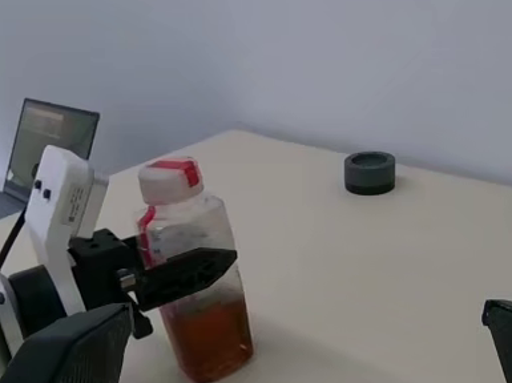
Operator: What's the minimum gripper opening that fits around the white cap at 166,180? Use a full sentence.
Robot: To grasp the white cap at 166,180, the gripper must open about 1.5 inches.
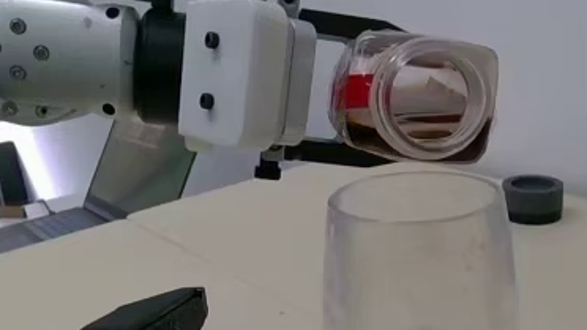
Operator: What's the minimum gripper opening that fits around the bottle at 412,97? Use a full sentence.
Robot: To grasp the bottle at 412,97, the gripper must open about 1.6 inches.
